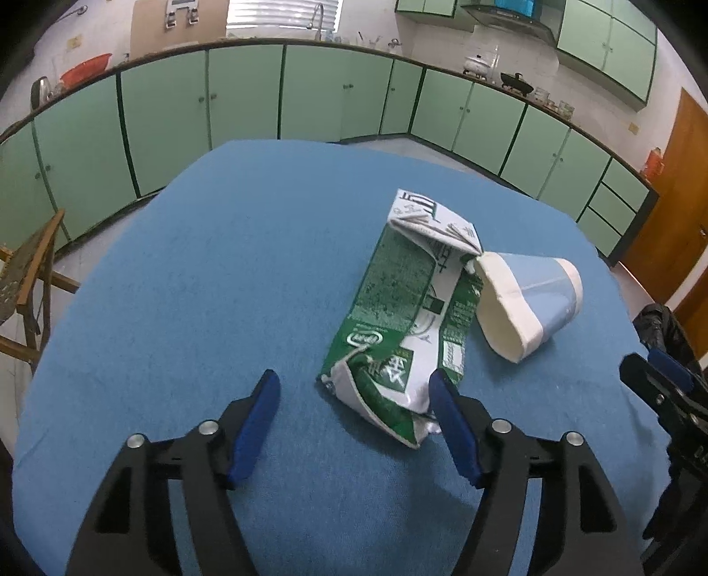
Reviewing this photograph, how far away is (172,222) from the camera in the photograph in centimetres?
18.7

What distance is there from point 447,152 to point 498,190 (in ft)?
6.655

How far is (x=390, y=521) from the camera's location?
0.283 feet

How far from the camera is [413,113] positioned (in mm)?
1916

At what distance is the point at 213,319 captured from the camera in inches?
5.41

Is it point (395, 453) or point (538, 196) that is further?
point (538, 196)

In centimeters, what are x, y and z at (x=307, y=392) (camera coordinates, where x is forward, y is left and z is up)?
(12.1, 2.2, -4.2)

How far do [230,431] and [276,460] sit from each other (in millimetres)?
38

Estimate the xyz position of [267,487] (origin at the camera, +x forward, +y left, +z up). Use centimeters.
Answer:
(8.9, 3.6, -7.7)

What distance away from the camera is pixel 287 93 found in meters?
1.142

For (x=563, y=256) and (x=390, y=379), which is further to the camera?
(x=563, y=256)

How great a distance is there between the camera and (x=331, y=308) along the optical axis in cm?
15.5

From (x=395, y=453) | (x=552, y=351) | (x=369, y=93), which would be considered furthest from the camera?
(x=369, y=93)

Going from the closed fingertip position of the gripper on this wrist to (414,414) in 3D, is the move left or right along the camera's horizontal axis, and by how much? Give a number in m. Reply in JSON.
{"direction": "right", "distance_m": 0.027}

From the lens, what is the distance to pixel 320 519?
8.4 centimetres

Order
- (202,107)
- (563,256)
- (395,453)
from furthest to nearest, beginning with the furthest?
1. (202,107)
2. (563,256)
3. (395,453)

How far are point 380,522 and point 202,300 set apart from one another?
0.149m

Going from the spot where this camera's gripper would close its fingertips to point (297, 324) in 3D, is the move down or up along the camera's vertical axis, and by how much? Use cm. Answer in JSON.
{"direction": "up", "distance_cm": 2.3}

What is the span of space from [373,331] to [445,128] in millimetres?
2335

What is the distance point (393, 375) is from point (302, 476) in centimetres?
6.1

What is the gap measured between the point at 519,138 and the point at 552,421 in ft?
6.930

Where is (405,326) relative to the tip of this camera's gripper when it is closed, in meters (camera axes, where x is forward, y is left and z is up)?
(0.009, -0.027, 0.022)

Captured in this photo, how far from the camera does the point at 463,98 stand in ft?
5.059

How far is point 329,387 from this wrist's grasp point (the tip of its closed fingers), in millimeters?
16

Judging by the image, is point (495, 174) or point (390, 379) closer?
point (390, 379)

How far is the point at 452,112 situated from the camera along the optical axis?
169.0 cm

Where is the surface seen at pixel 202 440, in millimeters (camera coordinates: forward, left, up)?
(63, 45, -41)
